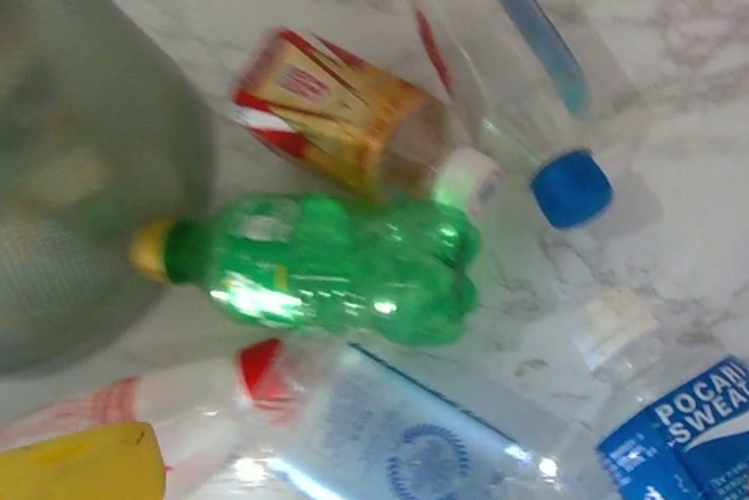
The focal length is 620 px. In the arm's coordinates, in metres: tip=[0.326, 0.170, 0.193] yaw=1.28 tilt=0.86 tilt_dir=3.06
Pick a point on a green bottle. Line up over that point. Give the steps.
Green bottle: pixel (289, 262)
Spot straight below the gripper: (560, 478)
Error right in the picture ≈ -0.100 m
Error up in the picture ≈ 0.080 m
Picture right, in the arm's axes = (cos(yaw), sin(yaw)) = (cos(1.28), sin(1.28)) = (0.287, 0.958)
Picture up, in the arm's axes = (-sin(yaw), cos(yaw)) = (-0.958, 0.287)
Move = error right × picture right + error up × picture up = -0.100 × (0.287, 0.958) + 0.080 × (-0.958, 0.287) = (-0.105, -0.073) m
Target = tip + move = (0.326, 0.170) + (-0.105, -0.073) = (0.221, 0.097) m
Length of the move = √((-0.105)² + (-0.073)²) = 0.128 m
Lined up to begin with (within 0.02 m)? 0.128 ≥ 0.02, so no
